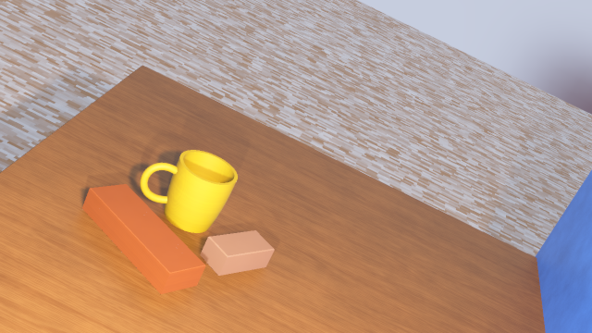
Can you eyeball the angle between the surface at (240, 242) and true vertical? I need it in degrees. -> approximately 90°
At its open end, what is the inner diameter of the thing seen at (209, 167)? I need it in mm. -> approximately 71 millimetres
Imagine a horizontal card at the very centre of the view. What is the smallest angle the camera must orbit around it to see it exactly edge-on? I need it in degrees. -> approximately 24°
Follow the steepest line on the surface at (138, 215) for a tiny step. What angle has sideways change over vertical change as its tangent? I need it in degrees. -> approximately 90°
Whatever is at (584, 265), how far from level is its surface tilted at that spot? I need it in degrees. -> approximately 90°
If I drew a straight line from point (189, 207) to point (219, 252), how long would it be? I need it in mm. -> approximately 79 millimetres
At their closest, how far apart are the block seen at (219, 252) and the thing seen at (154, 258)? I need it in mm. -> approximately 43 millimetres
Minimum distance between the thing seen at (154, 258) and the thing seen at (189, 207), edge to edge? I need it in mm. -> approximately 15 millimetres
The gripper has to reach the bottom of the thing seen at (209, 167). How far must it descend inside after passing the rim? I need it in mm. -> approximately 80 millimetres
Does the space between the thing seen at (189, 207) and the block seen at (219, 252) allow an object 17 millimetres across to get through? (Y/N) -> Y
